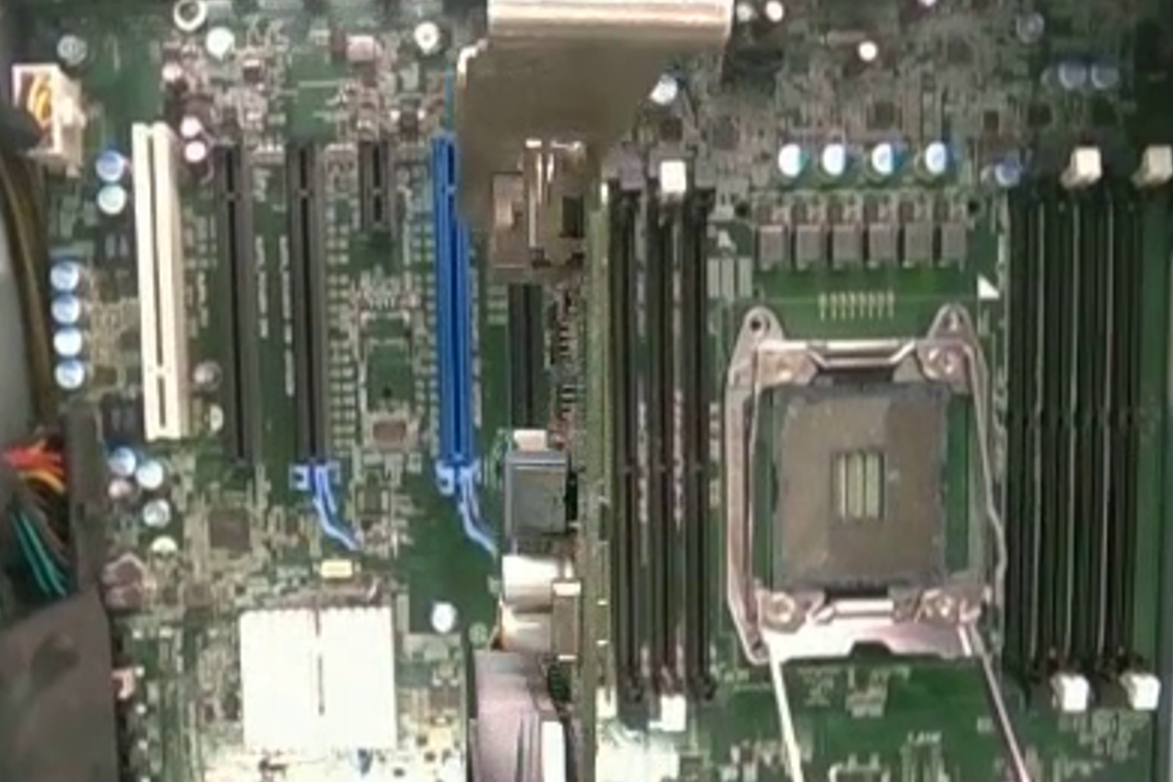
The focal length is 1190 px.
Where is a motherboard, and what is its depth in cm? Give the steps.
Position in the image: (840, 371)
Opposite edges: (108, 455), (1160, 418)
Size in the image = sqrt((1160 - 108)^2 + (455 - 418)^2) = 1053 px
Actual size: about 30.4 cm
Distance from the camera = focal length * actual size / size in the image = 1190 * 30.4 / 1053 = 34.4 cm
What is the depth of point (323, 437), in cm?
33.8
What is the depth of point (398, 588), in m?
0.346
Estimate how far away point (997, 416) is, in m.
0.343
